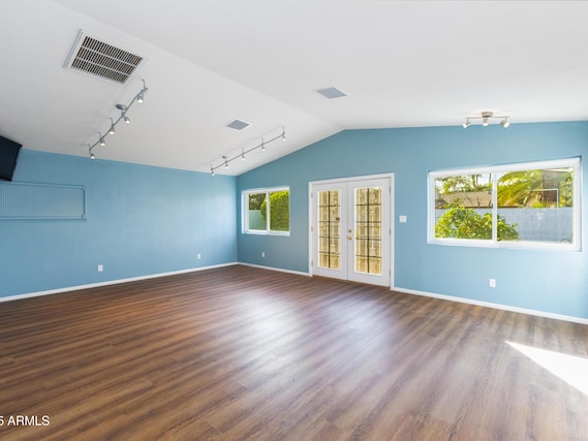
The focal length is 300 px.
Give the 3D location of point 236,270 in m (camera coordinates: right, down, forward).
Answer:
(-1.43, 1.25, 7.64)

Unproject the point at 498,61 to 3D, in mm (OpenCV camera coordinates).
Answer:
(1717, -1331, 2458)

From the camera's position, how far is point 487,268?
4.38 m

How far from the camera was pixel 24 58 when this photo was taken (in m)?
3.01

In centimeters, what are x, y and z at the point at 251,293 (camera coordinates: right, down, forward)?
(-73, 129, 535)

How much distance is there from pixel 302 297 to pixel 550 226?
3729mm

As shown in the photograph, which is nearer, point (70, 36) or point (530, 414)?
point (530, 414)

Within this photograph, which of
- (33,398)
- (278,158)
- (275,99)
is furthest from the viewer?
(278,158)

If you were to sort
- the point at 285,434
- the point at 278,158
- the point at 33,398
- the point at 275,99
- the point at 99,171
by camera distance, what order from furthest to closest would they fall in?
the point at 278,158, the point at 99,171, the point at 275,99, the point at 33,398, the point at 285,434

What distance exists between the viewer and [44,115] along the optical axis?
4.15 m

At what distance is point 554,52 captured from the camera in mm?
2211

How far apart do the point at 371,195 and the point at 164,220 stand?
15.2 ft

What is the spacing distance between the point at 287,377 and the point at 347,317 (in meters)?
1.68

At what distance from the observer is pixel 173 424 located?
2006 mm

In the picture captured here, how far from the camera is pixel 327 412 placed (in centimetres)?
210

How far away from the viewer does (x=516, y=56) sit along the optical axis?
2.34 m

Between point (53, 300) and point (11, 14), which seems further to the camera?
point (53, 300)

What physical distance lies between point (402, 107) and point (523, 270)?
281 cm

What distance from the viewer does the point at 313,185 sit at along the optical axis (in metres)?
6.75

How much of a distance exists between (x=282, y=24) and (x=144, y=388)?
3088 millimetres

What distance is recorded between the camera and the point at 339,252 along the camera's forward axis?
6.34 meters

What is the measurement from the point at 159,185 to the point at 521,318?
7076 mm

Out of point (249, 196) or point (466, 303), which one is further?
point (249, 196)
